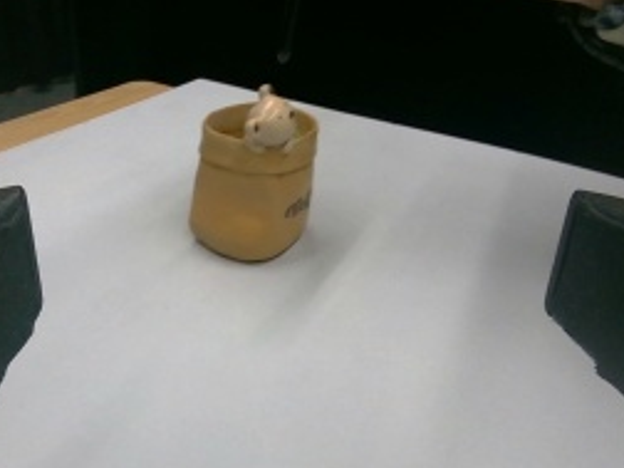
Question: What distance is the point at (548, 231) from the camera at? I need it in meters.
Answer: Around 0.426 meters

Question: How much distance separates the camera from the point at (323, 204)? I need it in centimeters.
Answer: Around 42.4 centimeters

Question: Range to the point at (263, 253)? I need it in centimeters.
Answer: Around 33.6 centimeters

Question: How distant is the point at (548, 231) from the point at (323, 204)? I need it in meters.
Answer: Around 0.171 meters

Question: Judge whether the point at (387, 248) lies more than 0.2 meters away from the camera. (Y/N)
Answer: Y

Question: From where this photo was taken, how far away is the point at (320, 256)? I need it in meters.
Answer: Around 0.359 meters

